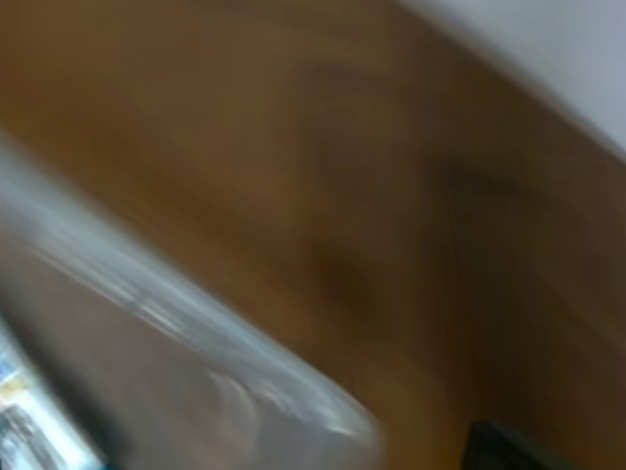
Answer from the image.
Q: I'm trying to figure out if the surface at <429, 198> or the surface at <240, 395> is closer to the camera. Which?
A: the surface at <240, 395>
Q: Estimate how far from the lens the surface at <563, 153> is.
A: 17.3in
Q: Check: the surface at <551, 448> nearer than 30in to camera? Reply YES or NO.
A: YES
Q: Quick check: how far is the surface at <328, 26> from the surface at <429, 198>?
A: 5.5in
